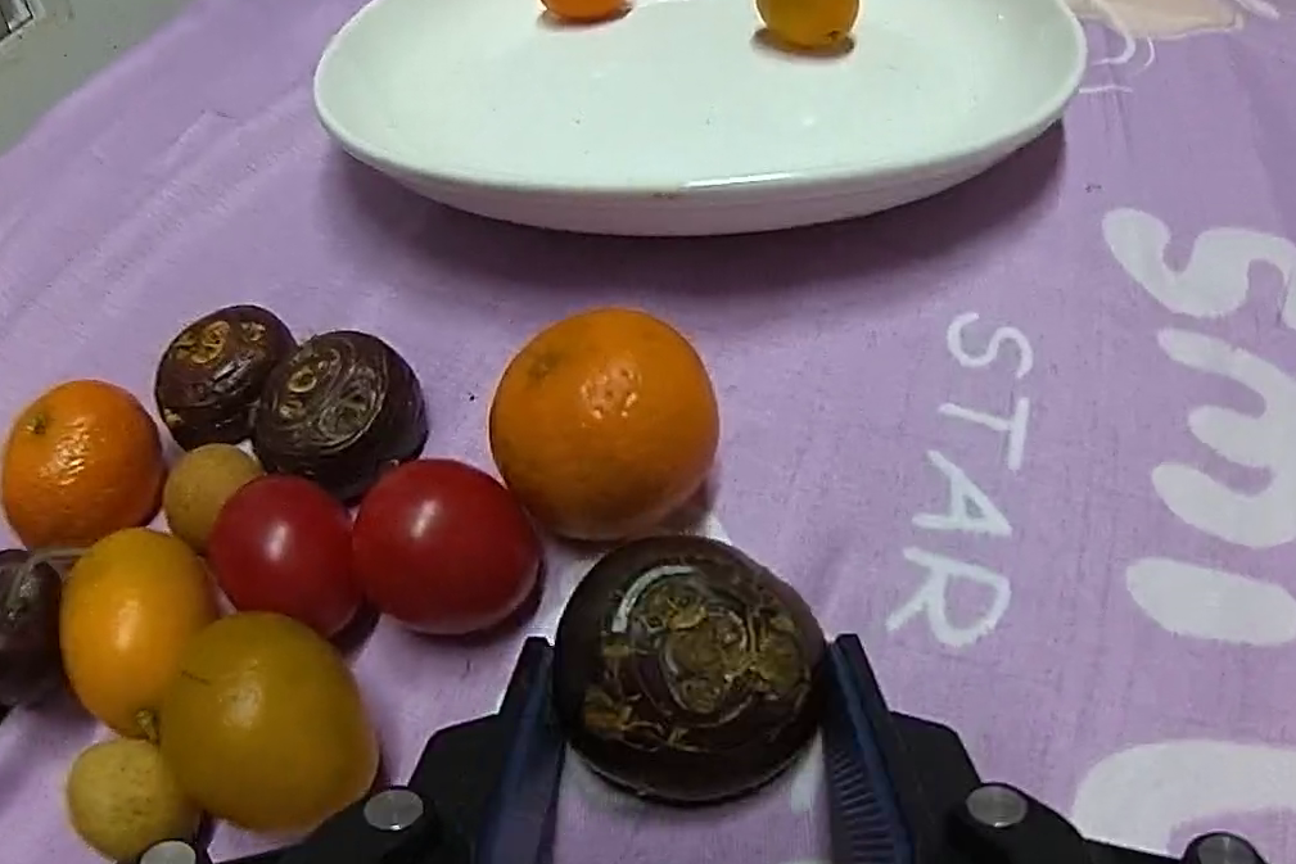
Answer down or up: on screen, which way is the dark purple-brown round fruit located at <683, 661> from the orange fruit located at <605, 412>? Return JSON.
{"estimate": "down"}
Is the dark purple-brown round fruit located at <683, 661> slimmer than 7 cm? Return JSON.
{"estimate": true}
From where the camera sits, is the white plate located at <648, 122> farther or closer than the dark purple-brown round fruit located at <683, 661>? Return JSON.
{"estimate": "farther"}
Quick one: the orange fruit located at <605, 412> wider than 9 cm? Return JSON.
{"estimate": false}
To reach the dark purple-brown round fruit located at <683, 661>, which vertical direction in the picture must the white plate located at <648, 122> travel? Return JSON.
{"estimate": "down"}
